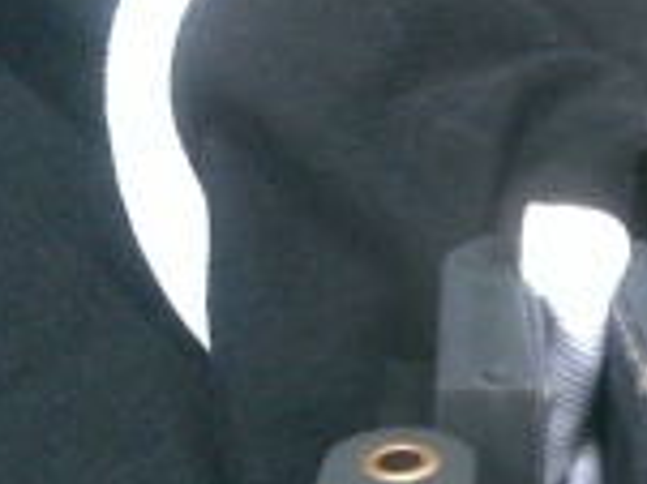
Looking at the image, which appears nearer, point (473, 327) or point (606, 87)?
point (473, 327)

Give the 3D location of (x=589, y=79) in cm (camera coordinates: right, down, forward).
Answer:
(3.9, -2.4, 13.4)

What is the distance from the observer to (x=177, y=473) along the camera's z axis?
14.2cm

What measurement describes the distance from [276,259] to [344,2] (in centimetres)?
4.4

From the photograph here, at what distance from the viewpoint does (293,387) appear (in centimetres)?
12.9

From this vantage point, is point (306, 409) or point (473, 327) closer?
point (473, 327)

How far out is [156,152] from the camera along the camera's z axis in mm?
156

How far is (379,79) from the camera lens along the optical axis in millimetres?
141

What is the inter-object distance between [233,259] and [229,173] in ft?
0.047

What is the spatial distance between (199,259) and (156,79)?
3.5 centimetres

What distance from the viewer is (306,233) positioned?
5.37 inches

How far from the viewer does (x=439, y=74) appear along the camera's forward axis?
0.142 metres

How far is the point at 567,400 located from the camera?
0.288ft

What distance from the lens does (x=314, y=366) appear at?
0.128 m

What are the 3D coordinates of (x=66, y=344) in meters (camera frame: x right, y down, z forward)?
(-0.042, 0.017, 0.163)

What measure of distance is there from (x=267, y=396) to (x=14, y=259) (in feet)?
0.222

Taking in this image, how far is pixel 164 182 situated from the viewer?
6.03 inches

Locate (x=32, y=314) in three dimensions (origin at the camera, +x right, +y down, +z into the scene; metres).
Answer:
(-0.049, 0.013, 0.169)

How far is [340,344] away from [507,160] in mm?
34
